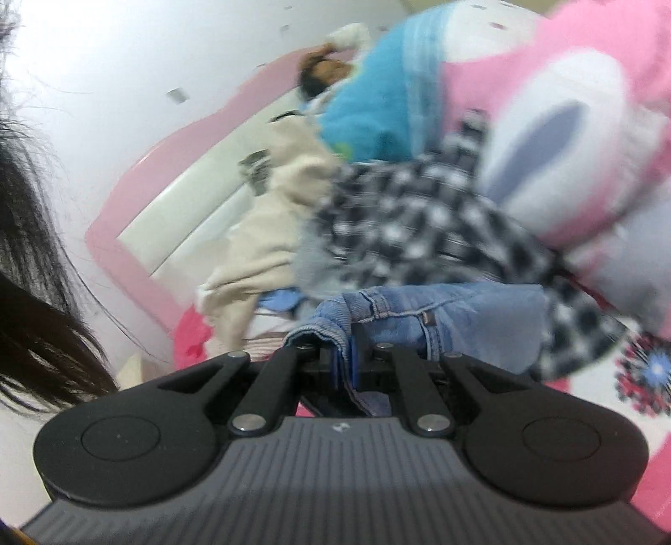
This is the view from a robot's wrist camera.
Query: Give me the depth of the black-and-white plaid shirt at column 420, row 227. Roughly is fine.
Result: 41 cm.
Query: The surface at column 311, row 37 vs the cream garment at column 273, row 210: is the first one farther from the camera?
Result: Yes.
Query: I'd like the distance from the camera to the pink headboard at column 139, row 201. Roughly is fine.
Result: 99 cm.
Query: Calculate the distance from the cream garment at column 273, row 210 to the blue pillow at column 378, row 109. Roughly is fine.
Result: 32 cm.
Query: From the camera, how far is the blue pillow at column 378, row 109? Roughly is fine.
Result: 56 cm.
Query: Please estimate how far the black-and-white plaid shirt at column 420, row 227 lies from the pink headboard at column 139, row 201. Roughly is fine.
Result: 106 cm.
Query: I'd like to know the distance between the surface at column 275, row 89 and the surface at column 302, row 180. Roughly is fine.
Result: 85 cm.
